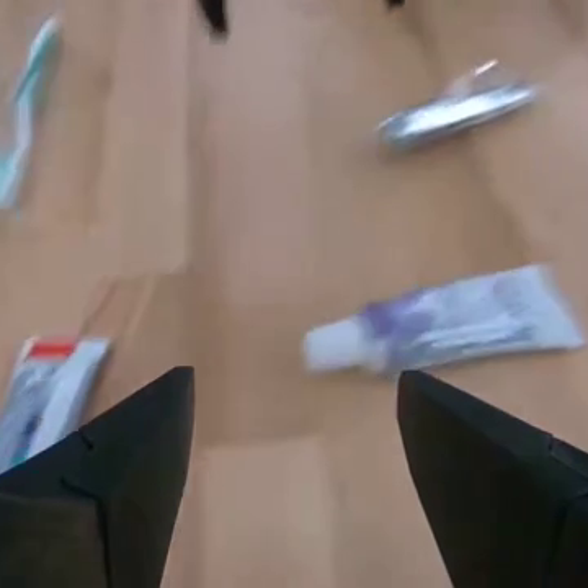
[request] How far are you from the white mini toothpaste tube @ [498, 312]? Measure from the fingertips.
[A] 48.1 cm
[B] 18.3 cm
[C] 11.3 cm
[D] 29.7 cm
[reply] C
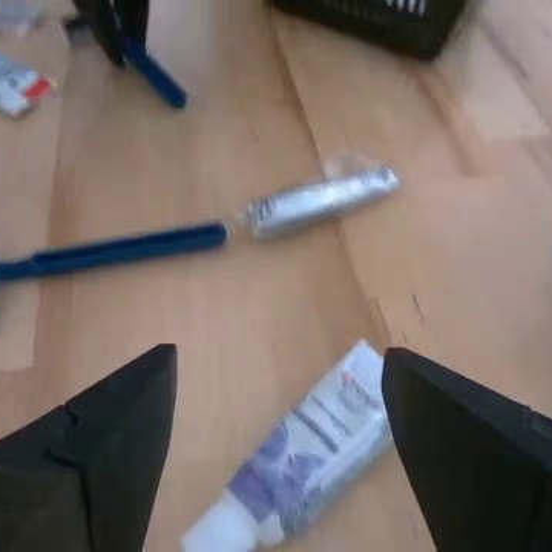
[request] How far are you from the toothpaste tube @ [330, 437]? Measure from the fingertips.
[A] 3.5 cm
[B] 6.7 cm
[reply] B
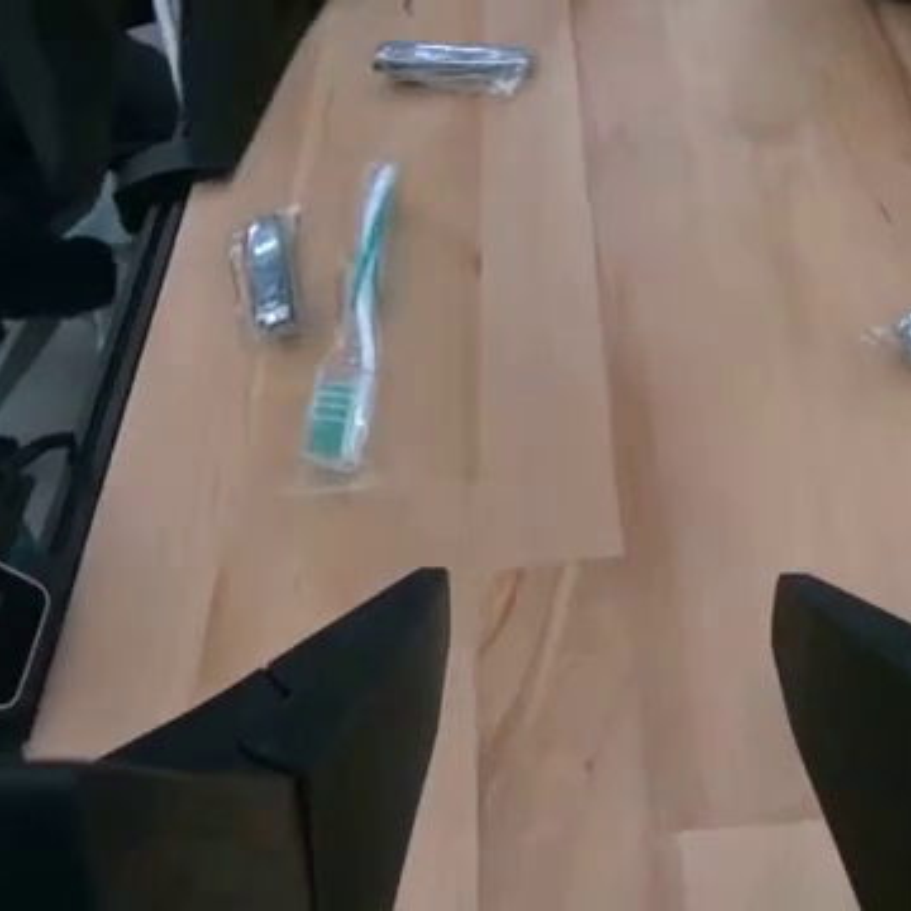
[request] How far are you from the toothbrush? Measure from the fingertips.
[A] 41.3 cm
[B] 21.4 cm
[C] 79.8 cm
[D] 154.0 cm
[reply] B
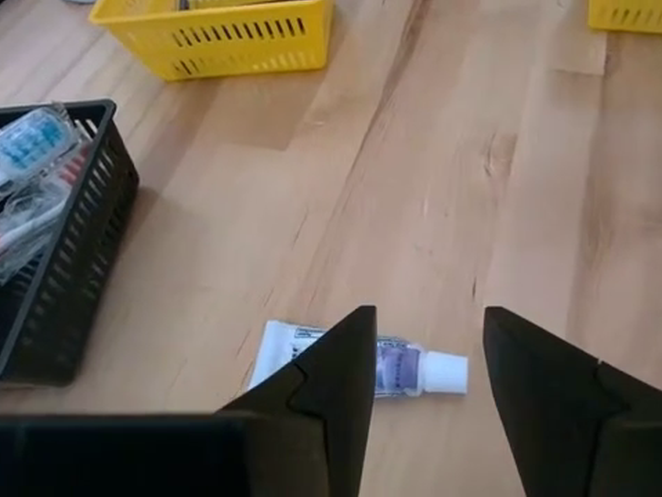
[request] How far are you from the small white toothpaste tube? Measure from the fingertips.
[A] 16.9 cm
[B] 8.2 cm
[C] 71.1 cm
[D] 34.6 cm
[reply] B
